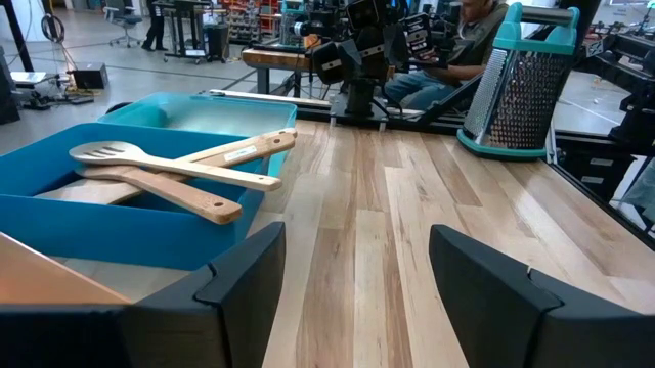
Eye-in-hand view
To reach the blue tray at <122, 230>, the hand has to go left.
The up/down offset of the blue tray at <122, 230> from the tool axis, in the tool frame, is 8.2 cm down.
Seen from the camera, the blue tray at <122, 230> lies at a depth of 29.5 cm.
